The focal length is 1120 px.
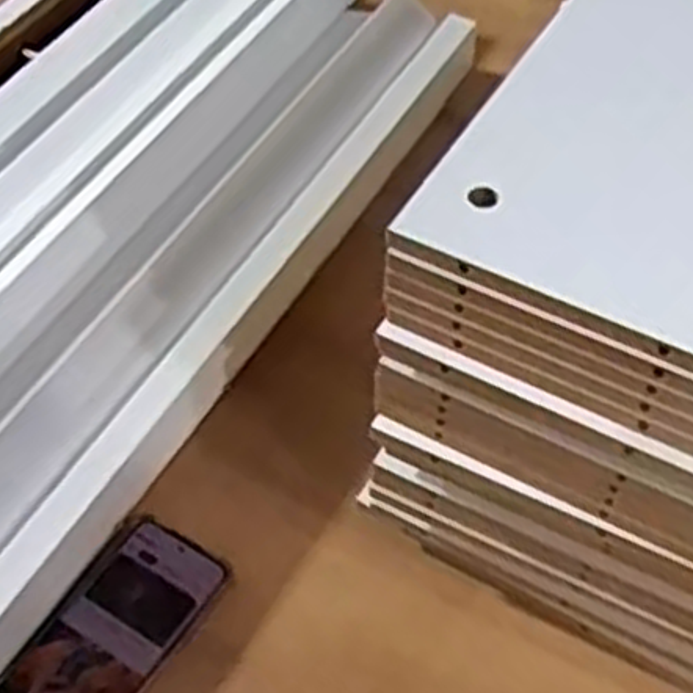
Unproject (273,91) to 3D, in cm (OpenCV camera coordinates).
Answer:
(-6.2, -21.5, 95.0)

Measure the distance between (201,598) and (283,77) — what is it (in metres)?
0.471

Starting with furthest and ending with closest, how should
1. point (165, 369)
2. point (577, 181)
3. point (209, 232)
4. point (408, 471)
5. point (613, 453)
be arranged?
point (209, 232) → point (165, 369) → point (408, 471) → point (577, 181) → point (613, 453)

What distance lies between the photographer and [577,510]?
586 mm

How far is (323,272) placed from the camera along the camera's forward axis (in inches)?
35.17

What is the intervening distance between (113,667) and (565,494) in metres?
0.296

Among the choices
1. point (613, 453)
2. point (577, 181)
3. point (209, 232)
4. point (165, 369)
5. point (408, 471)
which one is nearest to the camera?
point (613, 453)

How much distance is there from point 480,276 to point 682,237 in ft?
0.604

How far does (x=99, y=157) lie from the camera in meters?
0.849

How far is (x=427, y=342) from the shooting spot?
1.838 ft

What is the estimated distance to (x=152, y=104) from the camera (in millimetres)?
889

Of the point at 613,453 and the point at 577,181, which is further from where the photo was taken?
the point at 577,181

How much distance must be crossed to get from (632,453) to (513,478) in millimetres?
82

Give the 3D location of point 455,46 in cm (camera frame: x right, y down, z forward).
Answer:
(9.4, -25.9, 97.3)

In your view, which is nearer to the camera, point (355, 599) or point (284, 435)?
point (355, 599)

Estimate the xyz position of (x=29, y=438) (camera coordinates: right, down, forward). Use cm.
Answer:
(-20.4, 5.9, 71.3)

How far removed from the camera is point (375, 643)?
0.691 m

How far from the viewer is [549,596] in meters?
0.678

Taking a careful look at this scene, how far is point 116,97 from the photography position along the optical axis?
0.895 metres

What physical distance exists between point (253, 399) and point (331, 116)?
245mm

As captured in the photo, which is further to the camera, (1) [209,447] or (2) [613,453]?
(1) [209,447]

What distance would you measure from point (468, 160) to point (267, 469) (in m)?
0.296

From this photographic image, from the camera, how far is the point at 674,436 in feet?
1.690
